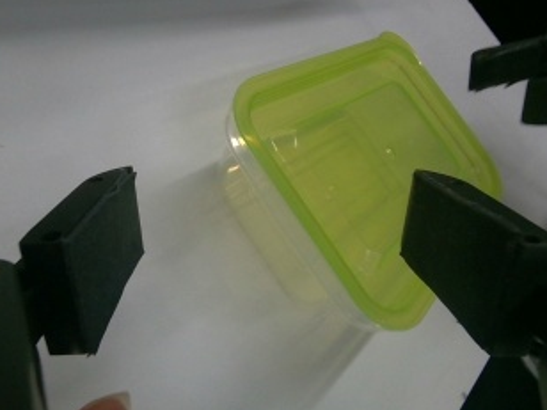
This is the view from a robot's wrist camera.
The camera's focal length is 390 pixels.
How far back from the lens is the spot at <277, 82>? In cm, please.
16
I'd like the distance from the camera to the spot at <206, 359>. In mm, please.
146
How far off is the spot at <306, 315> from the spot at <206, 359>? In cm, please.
5
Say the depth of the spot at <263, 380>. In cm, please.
16
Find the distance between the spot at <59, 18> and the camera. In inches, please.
7
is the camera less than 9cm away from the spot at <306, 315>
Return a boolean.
False
